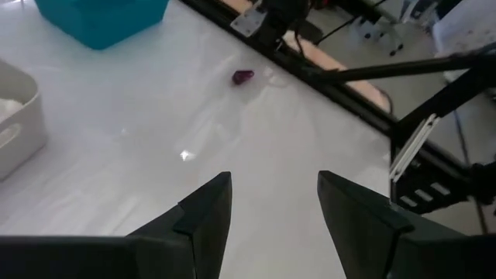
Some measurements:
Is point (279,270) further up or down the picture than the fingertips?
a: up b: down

b

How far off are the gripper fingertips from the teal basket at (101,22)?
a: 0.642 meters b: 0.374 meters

b

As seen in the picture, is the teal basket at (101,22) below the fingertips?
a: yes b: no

b

